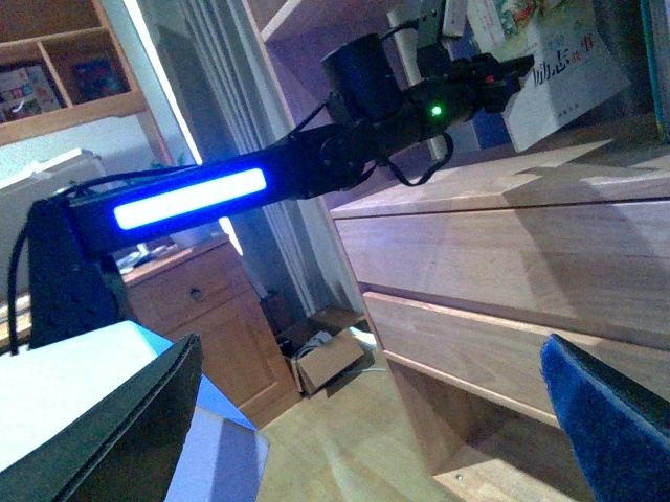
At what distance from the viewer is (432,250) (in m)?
0.593

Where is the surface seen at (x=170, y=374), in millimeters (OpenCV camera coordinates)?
(-33, 24, 83)

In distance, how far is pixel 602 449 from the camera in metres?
0.081

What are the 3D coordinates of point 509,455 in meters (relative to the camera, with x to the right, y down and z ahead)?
(0.407, 0.467, 0.963)

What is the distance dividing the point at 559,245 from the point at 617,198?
0.079m

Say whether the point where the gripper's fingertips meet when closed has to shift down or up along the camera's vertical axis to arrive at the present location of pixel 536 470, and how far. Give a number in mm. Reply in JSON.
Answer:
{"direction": "down", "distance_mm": 447}

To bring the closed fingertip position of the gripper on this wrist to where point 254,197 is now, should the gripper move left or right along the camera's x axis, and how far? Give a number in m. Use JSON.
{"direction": "left", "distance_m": 0.074}

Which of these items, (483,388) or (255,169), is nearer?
(255,169)

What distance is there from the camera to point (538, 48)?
489 mm

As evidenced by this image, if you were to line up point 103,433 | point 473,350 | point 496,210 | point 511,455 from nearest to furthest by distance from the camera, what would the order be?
point 103,433
point 496,210
point 473,350
point 511,455

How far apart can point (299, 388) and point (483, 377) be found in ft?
3.736

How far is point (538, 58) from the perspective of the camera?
0.490 metres

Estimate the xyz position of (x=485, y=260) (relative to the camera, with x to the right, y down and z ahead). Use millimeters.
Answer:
(190, 7, 526)

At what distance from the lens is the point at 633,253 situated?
37.6cm

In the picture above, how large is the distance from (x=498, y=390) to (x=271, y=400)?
1132 millimetres

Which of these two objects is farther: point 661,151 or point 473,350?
point 473,350

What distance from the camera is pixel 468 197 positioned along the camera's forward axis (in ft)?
1.656

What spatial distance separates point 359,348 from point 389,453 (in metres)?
0.568

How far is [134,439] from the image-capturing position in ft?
0.236

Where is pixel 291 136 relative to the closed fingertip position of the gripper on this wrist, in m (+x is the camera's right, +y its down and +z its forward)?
(-0.045, -0.124, 0.256)

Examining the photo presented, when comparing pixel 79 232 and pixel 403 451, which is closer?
pixel 79 232

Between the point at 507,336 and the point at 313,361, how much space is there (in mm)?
1178

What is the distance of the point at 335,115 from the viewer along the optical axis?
39.8cm

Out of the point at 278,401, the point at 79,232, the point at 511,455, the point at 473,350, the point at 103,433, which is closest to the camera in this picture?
the point at 103,433

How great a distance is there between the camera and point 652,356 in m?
0.405

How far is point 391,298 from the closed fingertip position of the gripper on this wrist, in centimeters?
65.6

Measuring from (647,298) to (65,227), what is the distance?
509 mm
